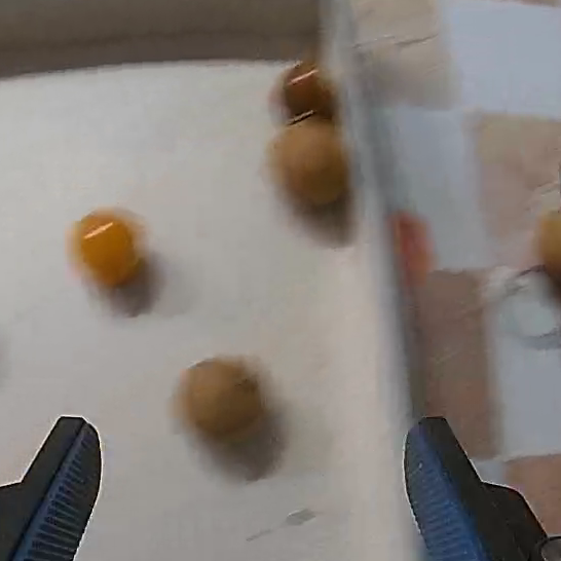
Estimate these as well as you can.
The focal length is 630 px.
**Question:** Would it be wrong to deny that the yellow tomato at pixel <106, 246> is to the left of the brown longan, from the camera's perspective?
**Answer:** yes

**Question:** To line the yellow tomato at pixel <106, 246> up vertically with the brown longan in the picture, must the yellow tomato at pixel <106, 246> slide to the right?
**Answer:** yes

